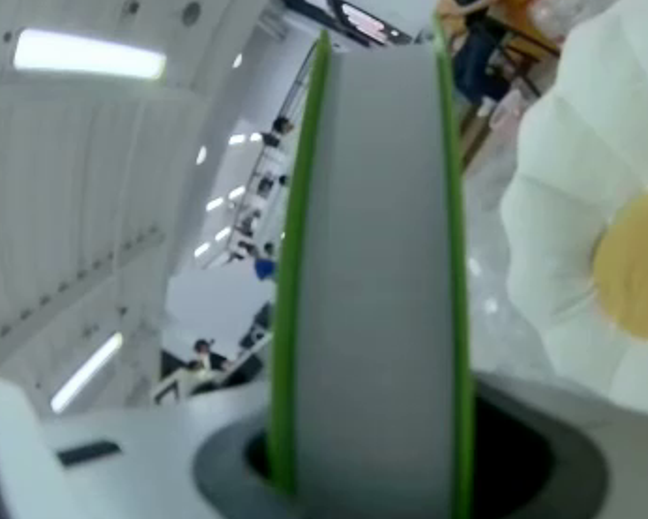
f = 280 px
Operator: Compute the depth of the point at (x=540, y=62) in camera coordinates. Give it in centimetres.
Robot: Maybe 139.1 centimetres.
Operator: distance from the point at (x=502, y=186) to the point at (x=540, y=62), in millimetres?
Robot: Around 1224 millimetres.
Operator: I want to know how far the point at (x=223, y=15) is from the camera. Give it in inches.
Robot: I'd estimate 88.9 inches.
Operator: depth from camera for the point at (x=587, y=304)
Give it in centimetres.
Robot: The depth is 40.9 centimetres.
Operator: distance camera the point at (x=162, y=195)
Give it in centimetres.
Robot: The depth is 324.3 centimetres.
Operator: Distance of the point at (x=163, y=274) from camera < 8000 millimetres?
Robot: yep
